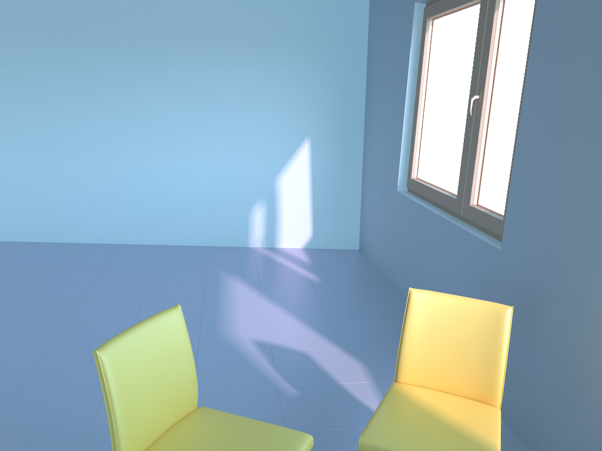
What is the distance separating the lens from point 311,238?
15.5 ft

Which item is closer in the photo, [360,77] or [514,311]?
[514,311]

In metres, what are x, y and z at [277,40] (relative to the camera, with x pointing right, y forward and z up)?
(-0.20, 4.48, 1.59)

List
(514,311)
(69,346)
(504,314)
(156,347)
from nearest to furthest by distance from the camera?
(156,347)
(504,314)
(514,311)
(69,346)

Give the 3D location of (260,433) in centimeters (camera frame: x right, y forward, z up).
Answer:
(-12, 151, -60)

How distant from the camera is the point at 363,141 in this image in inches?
184

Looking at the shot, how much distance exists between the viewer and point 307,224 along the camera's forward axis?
15.4 ft

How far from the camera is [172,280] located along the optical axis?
3.77 metres

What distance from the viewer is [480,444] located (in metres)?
1.51

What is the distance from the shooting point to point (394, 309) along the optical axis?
3.44 meters

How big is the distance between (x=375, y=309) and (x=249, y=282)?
953 mm

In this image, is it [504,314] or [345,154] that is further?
[345,154]

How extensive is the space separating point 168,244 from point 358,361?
8.09ft

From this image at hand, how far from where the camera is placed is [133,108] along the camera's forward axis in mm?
4375

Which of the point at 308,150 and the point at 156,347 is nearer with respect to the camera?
the point at 156,347

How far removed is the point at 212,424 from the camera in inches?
61.0

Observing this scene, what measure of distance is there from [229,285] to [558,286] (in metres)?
2.33

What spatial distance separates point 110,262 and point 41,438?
7.19 feet

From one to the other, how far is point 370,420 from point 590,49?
1.43 meters

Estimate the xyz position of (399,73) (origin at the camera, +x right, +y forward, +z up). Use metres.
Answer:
(0.71, 3.73, 1.09)

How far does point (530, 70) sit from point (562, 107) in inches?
11.4

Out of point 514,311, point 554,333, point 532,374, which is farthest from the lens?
point 514,311

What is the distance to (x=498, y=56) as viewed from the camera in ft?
8.42
